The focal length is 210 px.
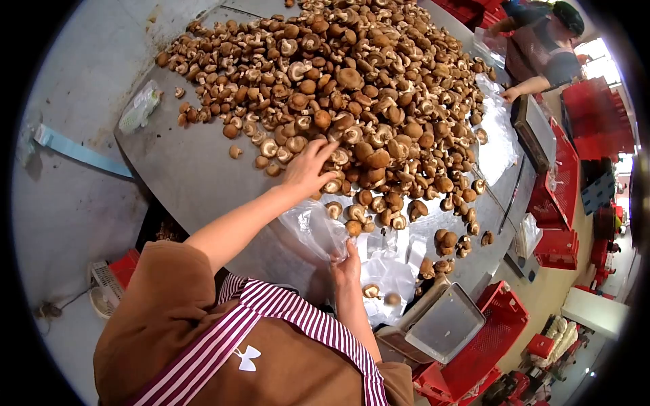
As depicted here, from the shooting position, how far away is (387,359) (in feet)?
2.090

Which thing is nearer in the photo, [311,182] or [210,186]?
[311,182]

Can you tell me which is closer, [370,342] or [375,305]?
[370,342]

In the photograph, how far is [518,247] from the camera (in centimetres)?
138.8

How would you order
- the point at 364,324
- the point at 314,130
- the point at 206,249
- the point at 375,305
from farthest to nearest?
1. the point at 375,305
2. the point at 314,130
3. the point at 364,324
4. the point at 206,249

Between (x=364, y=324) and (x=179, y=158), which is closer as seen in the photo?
(x=364, y=324)

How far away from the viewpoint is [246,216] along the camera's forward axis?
38.3 cm

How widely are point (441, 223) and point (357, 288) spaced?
37.7 cm

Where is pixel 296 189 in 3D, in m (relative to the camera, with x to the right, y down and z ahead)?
(-0.069, -0.027, 0.419)

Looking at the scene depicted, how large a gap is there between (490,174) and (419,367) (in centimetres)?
88.7

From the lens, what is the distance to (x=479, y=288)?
2.146 feet

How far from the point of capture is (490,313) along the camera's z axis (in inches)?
34.25

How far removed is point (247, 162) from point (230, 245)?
0.977 feet

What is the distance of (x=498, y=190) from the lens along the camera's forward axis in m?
0.658

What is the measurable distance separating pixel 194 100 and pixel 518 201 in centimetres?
139.8

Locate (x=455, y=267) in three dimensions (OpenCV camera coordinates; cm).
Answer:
(46.4, 24.0, 63.8)

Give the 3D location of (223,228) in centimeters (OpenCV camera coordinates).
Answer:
(-20.3, 5.1, 35.9)

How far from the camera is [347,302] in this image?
0.452 metres

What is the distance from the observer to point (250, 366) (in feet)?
0.527

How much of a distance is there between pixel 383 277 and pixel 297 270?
10.43 inches

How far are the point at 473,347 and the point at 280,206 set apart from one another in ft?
4.318

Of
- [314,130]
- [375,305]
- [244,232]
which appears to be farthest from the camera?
[375,305]

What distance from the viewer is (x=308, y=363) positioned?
20.9 cm
